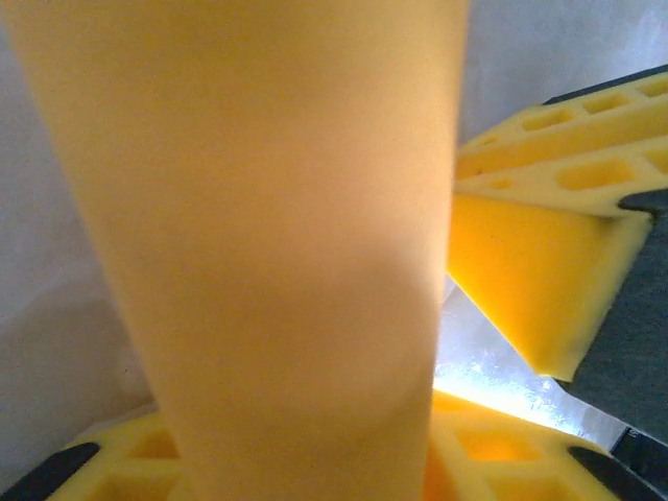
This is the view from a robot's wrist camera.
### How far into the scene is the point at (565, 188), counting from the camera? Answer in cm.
Estimated at 7.2 cm.

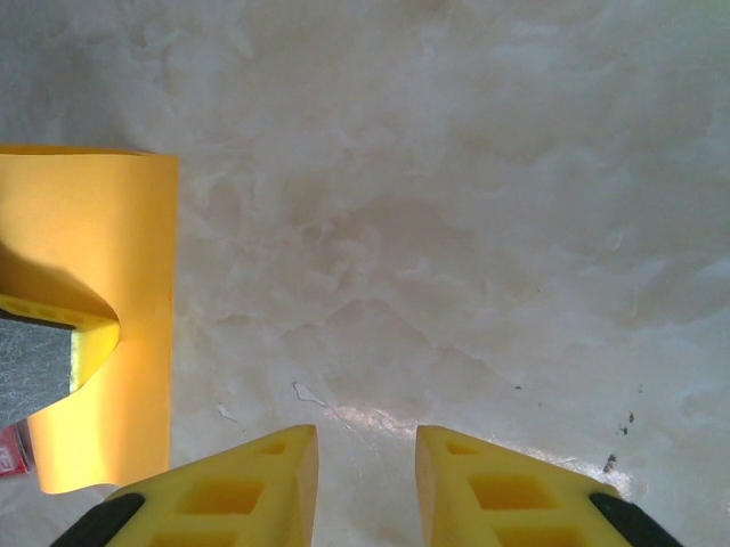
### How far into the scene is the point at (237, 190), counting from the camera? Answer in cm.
Estimated at 19.6 cm.

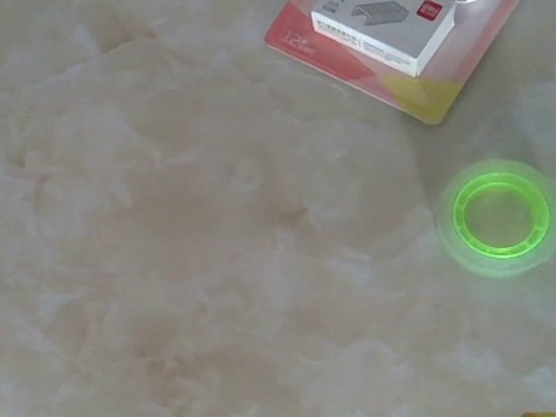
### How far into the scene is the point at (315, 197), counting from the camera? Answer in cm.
Estimated at 25.3 cm.

